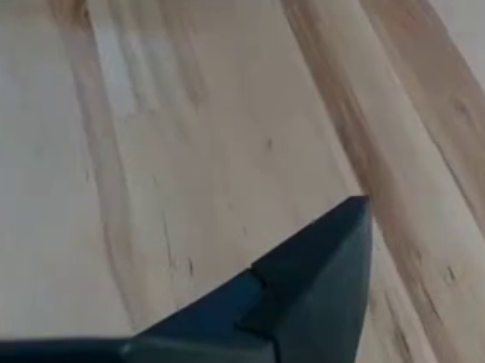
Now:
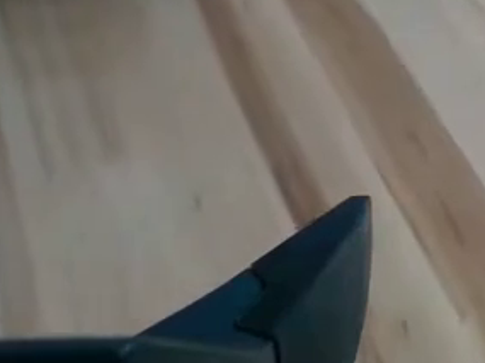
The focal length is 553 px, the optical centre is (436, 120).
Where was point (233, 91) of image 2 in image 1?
[302, 52]
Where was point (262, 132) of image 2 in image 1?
[327, 90]
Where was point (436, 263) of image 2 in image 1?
[480, 220]
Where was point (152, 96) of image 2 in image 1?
[230, 49]
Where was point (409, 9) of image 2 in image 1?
out of view
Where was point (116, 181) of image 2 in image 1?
[199, 120]
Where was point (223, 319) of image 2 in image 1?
on the gripper
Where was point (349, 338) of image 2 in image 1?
on the gripper
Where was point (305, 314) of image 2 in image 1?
on the gripper
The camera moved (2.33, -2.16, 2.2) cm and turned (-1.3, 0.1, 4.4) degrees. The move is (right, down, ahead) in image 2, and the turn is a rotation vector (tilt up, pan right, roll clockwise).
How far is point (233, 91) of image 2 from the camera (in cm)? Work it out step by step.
Same point in image 1: (302, 52)
Lens distortion: small
With the camera's turn undone = (302, 52) rotated by (1.3, -0.1, -4.4) degrees = (295, 50)
Shift in x = 295 − 233 = 62 px
Pixels from centre = 295 − 436 = -141 px
Depth = (focal length × move right − pixels from centre × move ahead) ÷ shift = (553 × 2.33 − (-141) × 2.2) ÷ 62 = (1288.49 − (-310.2)) ÷ 62 = 1598.69 ÷ 62 = 25.8 cm
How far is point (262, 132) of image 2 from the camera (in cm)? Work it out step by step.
Same point in image 1: (327, 90)
Lens distortion: small
With the camera's turn undone = (327, 90) rotated by (1.3, -0.1, -4.4) degrees = (323, 86)
Shift in x = 323 − 262 = 61 px
Pixels from centre = 323 − 436 = -113 px
Depth = (focal length × move right − pixels from centre × move ahead) ÷ shift = (553 × 2.33 − (-113) × 2.2) ÷ 61 = (1288.49 − (-248.6)) ÷ 61 = 1537.09 ÷ 61 = 25.2 cm
